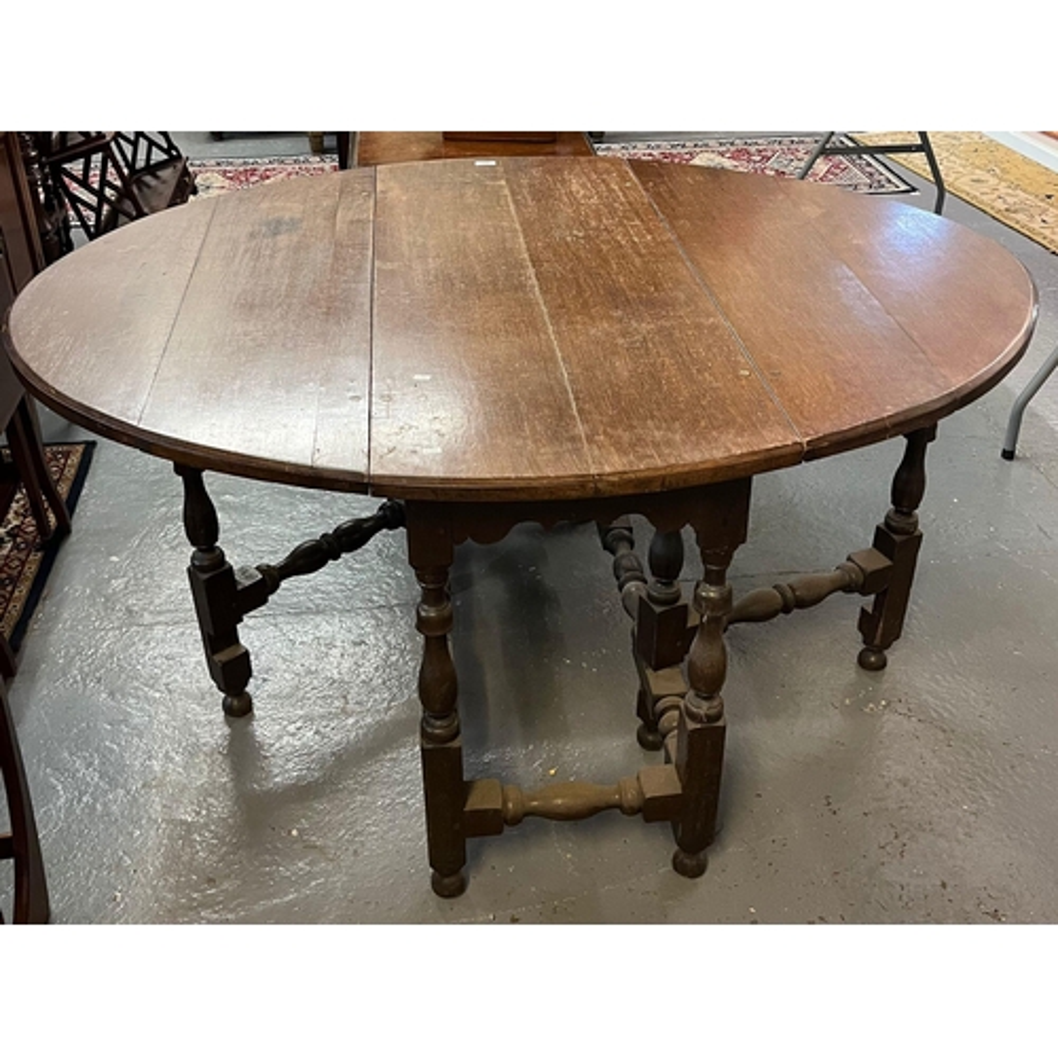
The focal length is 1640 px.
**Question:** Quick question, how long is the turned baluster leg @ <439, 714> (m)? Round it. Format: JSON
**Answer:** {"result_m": 0.6}

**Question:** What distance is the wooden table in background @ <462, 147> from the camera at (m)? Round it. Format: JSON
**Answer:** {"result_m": 4.5}

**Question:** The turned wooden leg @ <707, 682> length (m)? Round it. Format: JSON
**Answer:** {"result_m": 0.6}

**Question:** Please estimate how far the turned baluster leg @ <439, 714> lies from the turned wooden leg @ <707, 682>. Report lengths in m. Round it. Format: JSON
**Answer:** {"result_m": 0.4}

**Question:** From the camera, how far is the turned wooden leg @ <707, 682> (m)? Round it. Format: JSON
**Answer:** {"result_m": 2.6}

